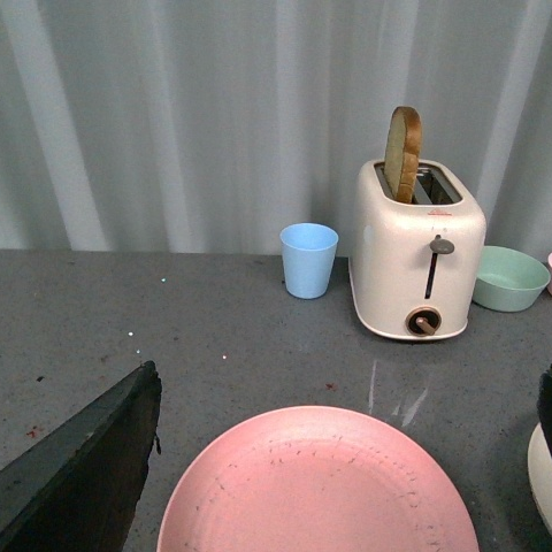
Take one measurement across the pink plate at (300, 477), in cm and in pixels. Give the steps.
Real size ≈ 21.4 cm
Opposite edges: (181, 478), (449, 478)
Size in pixels = 449 - 181 = 268 px
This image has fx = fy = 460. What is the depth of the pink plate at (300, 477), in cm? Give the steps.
Distance from the camera = focal length * real size / size in pixels = 460 * 21.4 / 268 = 36.7 cm
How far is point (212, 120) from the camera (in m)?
0.647
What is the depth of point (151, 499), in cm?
37.9
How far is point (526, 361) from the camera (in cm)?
53.3
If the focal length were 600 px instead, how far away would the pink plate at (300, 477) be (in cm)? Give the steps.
Distance from the camera = focal length * real size / size in pixels = 600 * 21.4 / 268 = 47.9 cm
